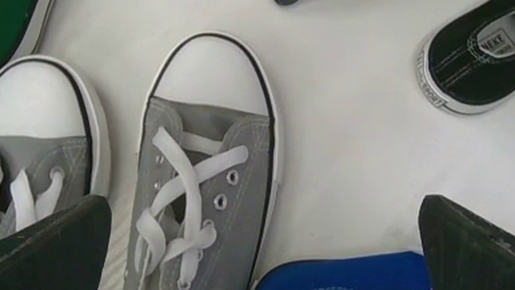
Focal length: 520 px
If a scanner read this picture from top to bottom, which of the grey shoe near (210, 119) or the white toe cap near (210, 70) would get scanned first?
Answer: the white toe cap
If the photo is trimmed a little at a time from the top, which of the white toe cap near (210, 70) or the grey shoe gets cut off first?
Answer: the white toe cap
